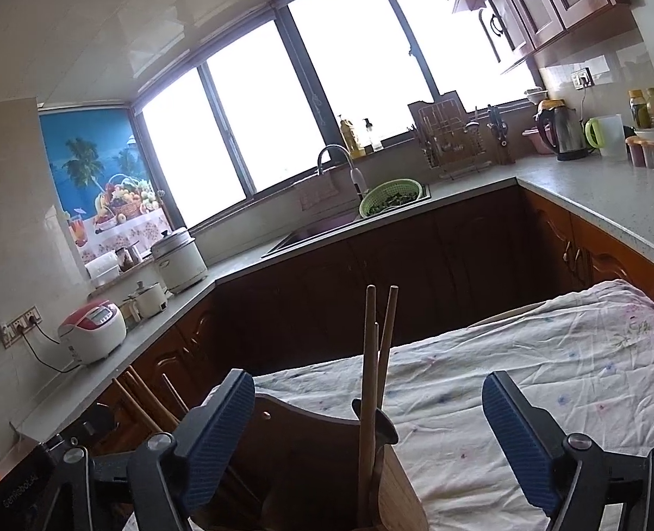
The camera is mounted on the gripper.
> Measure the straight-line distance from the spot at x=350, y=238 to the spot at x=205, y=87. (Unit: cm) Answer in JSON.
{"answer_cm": 164.4}
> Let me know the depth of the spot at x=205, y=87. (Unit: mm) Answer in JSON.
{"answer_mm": 2013}
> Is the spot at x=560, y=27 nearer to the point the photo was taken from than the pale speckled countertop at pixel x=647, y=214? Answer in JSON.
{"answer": false}
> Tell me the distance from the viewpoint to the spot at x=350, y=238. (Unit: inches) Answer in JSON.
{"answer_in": 52.8}
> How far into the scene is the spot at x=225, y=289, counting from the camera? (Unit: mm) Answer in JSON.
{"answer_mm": 1591}
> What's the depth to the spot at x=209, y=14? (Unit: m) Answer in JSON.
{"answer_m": 1.555}
